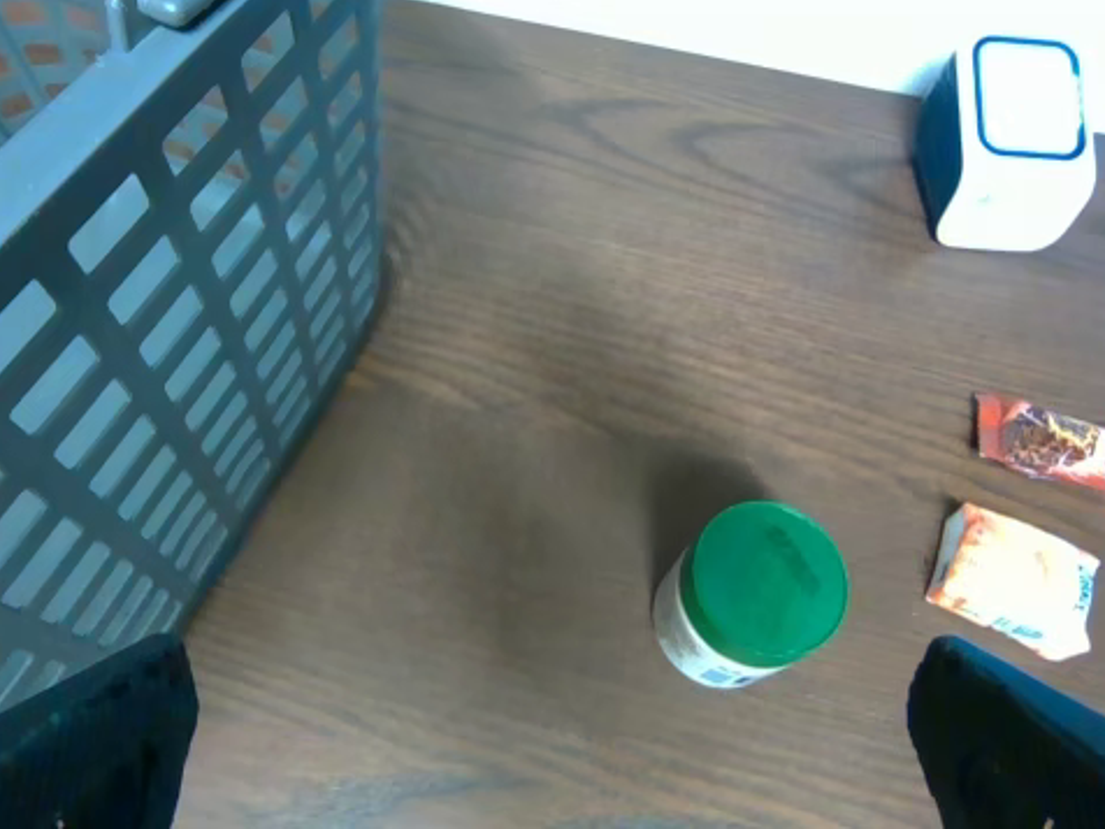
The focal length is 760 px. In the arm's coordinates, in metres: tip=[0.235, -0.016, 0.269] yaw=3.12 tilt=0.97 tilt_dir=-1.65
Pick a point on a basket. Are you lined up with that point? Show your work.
Basket: at (114, 284)
Spot straight below the gripper: (486, 787)
Offset right in the image ≈ -0.105 m
Offset up in the image ≈ 0.103 m
Image right, in the arm's axes = (cos(yaw), sin(yaw)) = (cos(3.12), sin(3.12)) = (-1.000, 0.022)
Image up, in the arm's axes = (-sin(yaw), cos(yaw)) = (-0.022, -1.000)
Move = offset right · image right + offset up · image up = -0.105 · (-1.000, 0.022) + 0.103 · (-0.022, -1.000) = (0.103, -0.105) m
New position = tip + move = (0.235, -0.016) + (0.103, -0.105) = (0.338, -0.121) m
Length of the move = √(0.103² + (-0.105)²) = 0.147 m
Lined up (within 0.02 m)? 0.147 ≥ 0.02, so no
